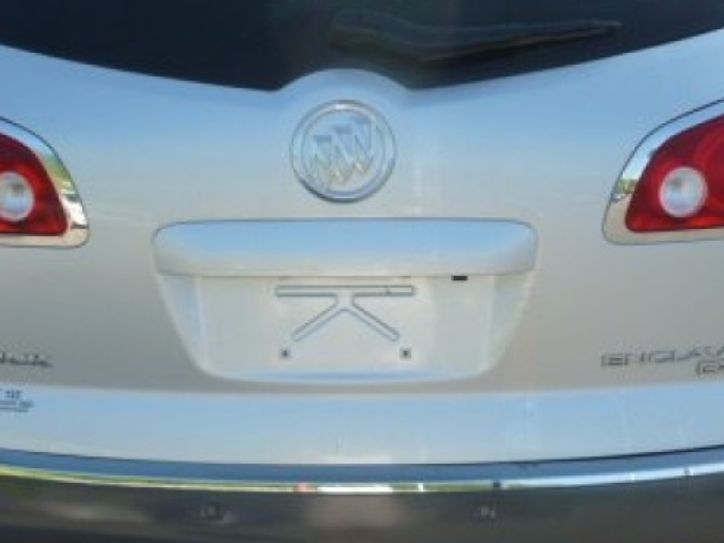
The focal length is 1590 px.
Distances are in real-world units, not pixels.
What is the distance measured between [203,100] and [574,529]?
94 cm

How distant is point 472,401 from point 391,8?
69cm

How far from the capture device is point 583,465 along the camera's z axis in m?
2.65

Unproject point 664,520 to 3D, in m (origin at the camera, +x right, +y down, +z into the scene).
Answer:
(0.50, 0.41, 2.67)

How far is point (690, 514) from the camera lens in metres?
2.68

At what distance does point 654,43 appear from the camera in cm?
269

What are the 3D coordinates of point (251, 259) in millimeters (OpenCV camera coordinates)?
(-180, -21, 2592)

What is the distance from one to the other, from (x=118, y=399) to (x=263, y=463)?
27 centimetres

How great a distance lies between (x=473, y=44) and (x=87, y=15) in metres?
0.67

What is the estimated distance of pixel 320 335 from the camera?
262 cm

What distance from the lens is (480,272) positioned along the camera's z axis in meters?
2.61

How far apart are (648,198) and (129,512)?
3.31 ft

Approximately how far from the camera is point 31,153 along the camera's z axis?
8.70 feet

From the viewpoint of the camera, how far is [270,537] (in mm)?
2639

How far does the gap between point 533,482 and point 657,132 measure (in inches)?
24.1

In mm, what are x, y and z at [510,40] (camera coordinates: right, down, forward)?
(247, -386, 2645)

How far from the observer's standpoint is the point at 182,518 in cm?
264

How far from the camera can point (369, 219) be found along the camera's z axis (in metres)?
2.58
